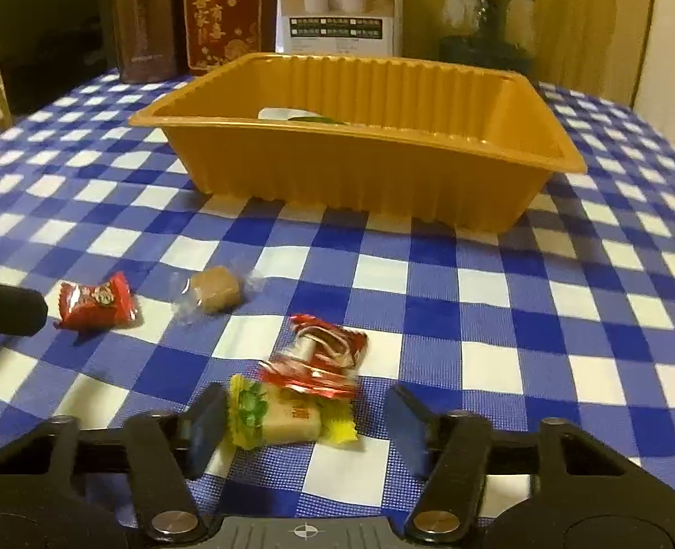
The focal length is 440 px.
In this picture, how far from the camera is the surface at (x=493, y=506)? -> 0.133 metres or so.
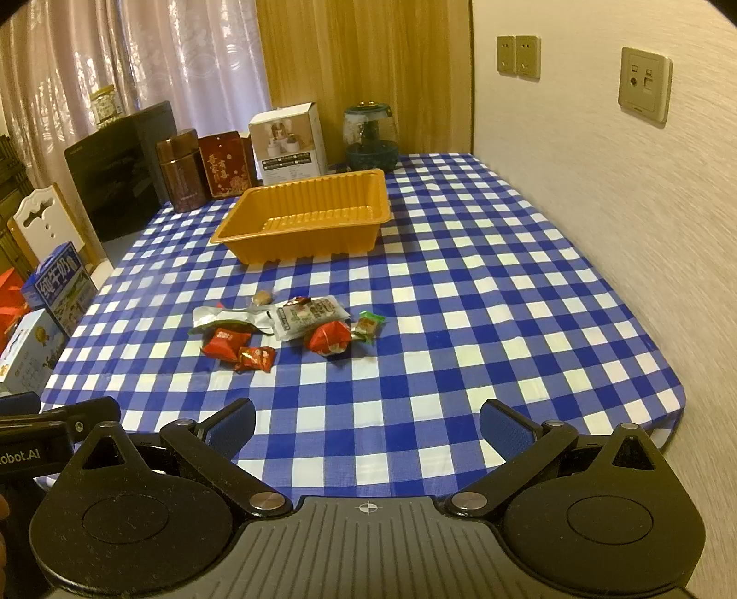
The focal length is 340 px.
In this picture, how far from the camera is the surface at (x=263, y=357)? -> 0.372 metres or so.
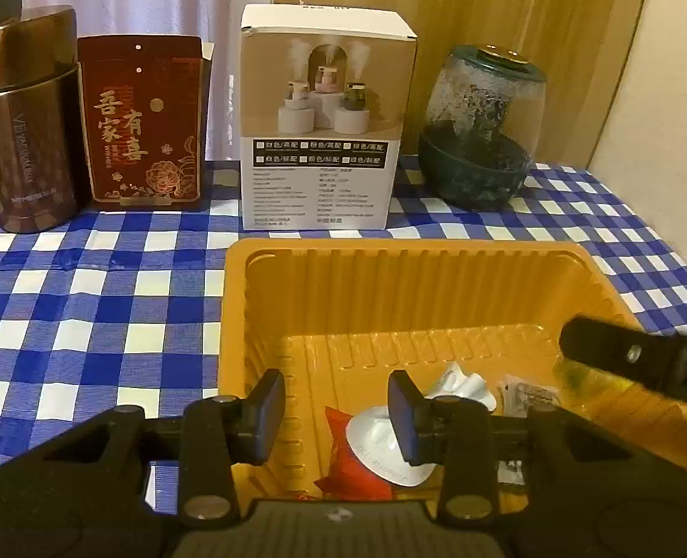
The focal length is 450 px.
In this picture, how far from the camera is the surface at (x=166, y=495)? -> 0.208 metres or so.
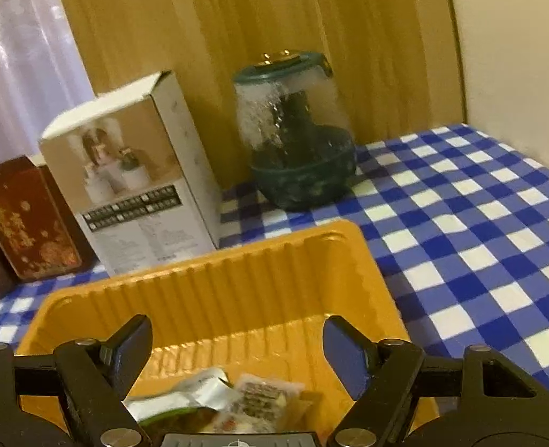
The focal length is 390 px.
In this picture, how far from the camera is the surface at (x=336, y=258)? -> 0.292 metres or so.
